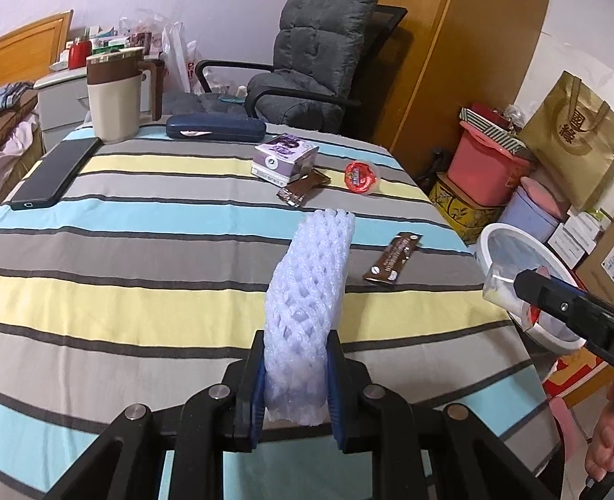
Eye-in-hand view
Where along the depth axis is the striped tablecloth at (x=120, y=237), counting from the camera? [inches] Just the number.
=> 7.6
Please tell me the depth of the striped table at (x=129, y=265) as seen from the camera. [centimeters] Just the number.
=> 17.6
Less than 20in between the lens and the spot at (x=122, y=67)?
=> Yes
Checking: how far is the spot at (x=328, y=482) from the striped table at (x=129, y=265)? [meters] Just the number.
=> 0.194
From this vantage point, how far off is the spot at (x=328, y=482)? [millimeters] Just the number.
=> 108
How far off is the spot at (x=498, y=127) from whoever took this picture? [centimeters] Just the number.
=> 61.0
